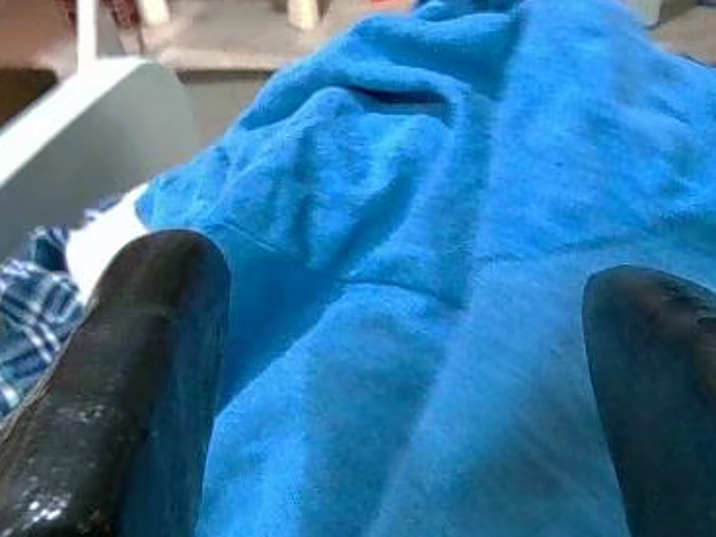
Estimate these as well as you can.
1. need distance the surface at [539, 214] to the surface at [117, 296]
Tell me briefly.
Close to 8.1 centimetres.
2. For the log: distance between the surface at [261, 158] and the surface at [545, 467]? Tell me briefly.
Around 9.8 centimetres, point to point.
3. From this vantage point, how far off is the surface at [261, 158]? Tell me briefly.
17.7 centimetres.
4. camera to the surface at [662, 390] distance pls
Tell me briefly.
8.3 centimetres.
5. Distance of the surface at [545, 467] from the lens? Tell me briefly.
Somewhere near 10.9 centimetres.
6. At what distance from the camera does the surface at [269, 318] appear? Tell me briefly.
Somewhere near 15.4 centimetres.
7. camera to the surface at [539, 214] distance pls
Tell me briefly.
About 13.9 centimetres.
